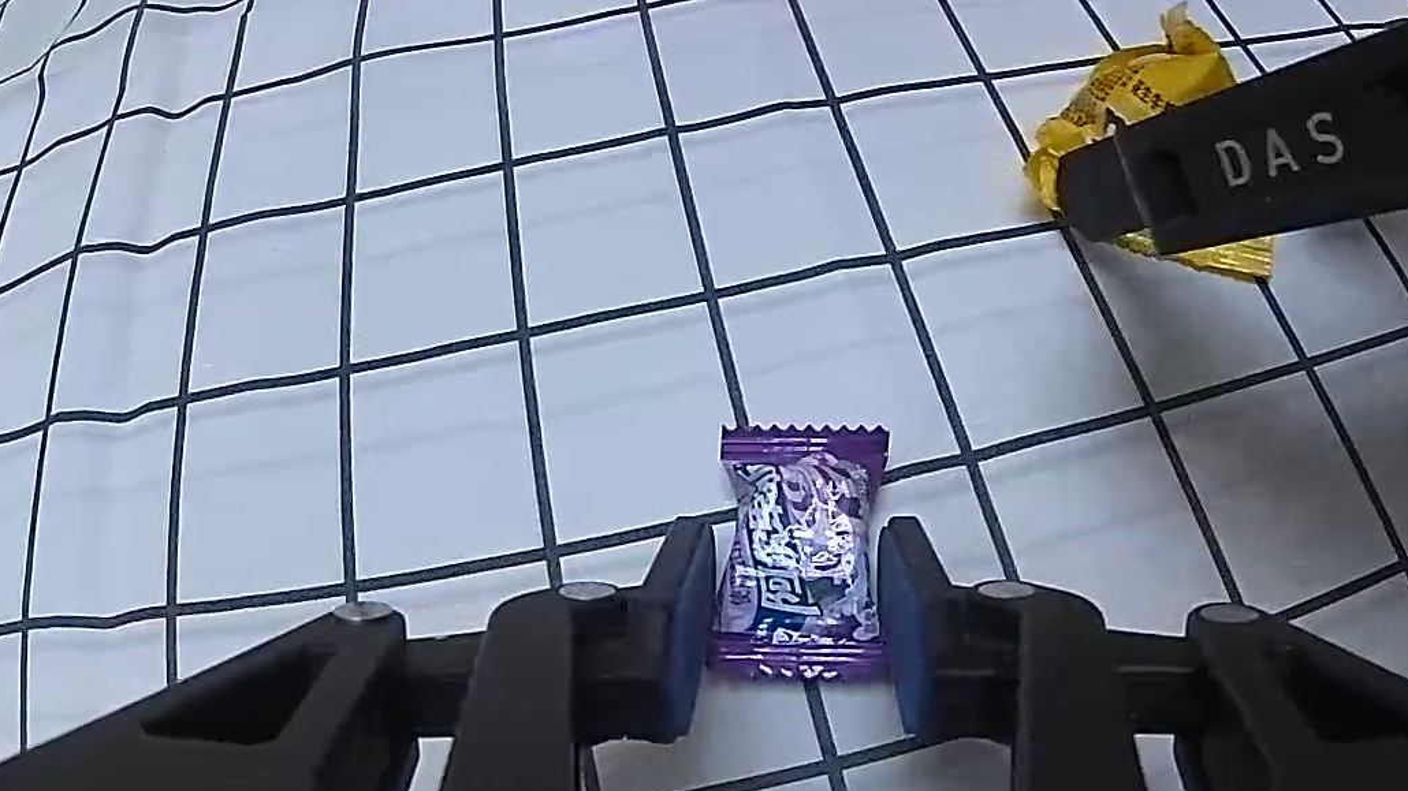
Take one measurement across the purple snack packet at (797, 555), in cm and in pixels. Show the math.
True size: about 4.0 cm
Edge pixels: (795, 676), (800, 427)
Size in pixels = sqrt((800 - 795)^2 + (676 - 427)^2) = 249 px
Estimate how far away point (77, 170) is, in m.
0.224
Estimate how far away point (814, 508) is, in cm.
15.6
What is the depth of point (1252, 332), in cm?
19.4
